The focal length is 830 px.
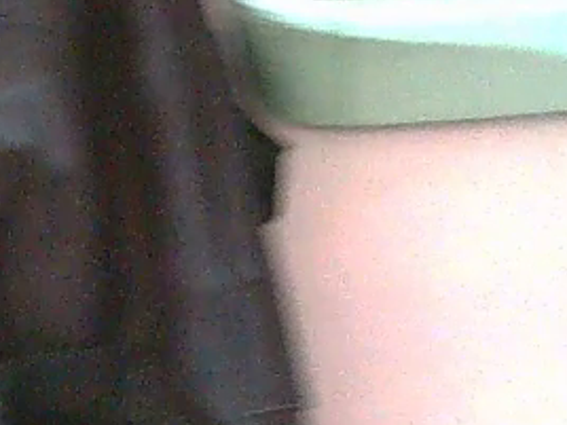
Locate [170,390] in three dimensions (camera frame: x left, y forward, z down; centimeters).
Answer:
(3.7, 26.8, 5.7)

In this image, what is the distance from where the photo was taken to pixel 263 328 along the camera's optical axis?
10.29 inches

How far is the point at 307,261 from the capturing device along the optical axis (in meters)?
0.354

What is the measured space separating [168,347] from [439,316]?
0.120 meters

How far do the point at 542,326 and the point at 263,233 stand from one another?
0.414 feet

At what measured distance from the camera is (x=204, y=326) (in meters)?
0.266

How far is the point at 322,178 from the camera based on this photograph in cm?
36.8

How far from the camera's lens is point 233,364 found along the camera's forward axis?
0.259 m

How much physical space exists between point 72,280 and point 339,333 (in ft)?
0.386

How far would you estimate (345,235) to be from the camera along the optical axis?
1.170ft

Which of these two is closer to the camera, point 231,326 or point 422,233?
point 231,326

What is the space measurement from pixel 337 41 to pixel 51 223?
127 mm

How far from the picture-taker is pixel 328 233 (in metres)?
0.358

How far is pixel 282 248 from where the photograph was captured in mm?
357

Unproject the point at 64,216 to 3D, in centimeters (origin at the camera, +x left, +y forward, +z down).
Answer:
(7.4, 27.4, 0.1)

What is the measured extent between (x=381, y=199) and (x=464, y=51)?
0.238 feet

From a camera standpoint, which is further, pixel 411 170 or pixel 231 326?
pixel 411 170

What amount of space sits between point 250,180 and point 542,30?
0.124 metres

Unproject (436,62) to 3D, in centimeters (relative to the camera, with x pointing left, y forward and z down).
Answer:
(-5.9, 32.9, -5.8)

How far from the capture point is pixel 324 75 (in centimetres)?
33.8
